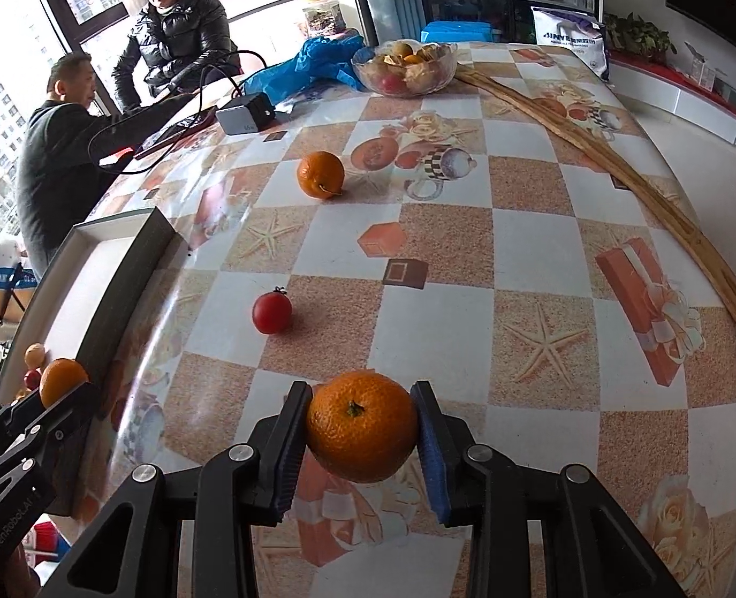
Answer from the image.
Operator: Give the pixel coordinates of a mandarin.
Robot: x=362, y=425
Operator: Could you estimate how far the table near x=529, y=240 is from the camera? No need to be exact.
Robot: 19 centimetres, roughly.
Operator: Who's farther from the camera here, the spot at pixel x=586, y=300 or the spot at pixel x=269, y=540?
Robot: I'd go with the spot at pixel x=586, y=300.
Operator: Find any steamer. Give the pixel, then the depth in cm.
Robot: I can't find the steamer in this picture.
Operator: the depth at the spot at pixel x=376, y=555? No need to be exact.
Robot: Looks like 12 centimetres.
